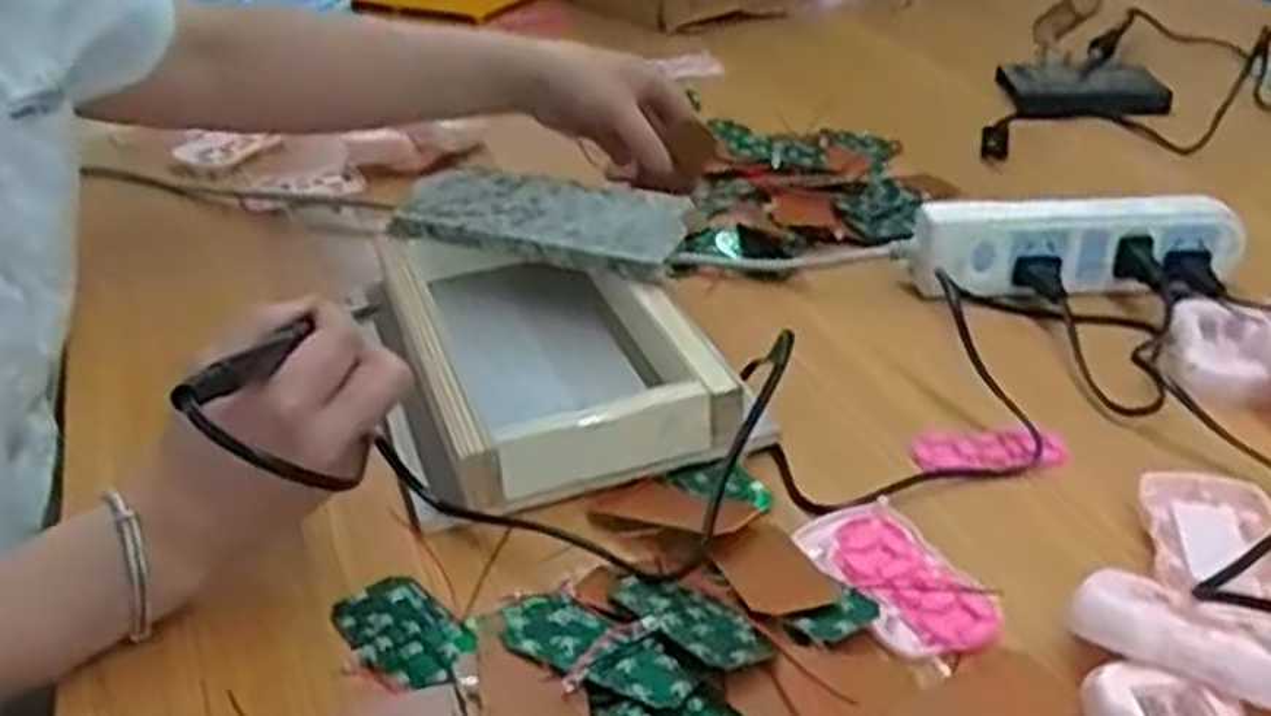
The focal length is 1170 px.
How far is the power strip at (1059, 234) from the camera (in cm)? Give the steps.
Endpoints: (907, 248), (1247, 240)
Actual span ~ 20.3 cm
Span in the image = sqrt((1247 - 907)**2 + (248 - 240)**2) = 340 px
Distance from the camera = focal length * actual span / span in the image = 1170 * 20.3 / 340 = 69.9 cm
